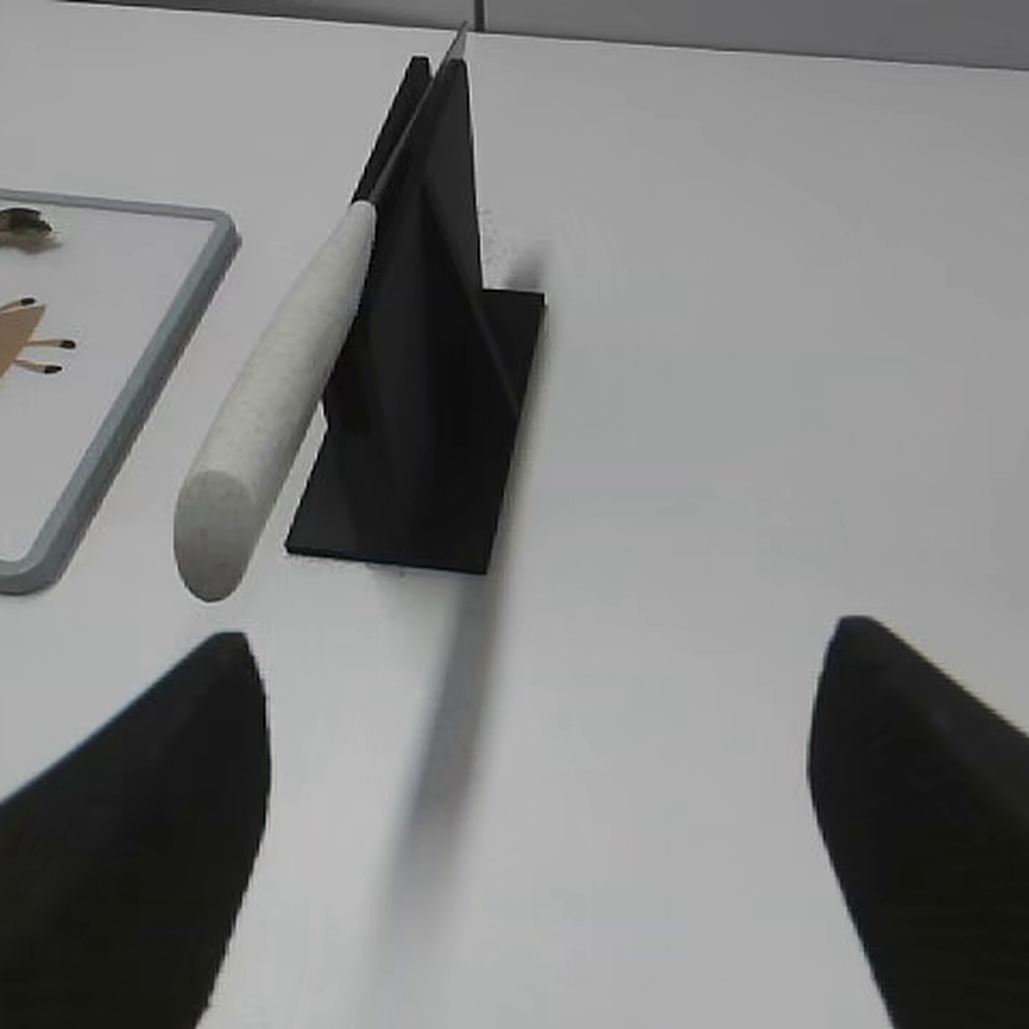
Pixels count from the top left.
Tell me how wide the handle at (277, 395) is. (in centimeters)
2
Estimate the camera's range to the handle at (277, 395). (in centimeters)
25
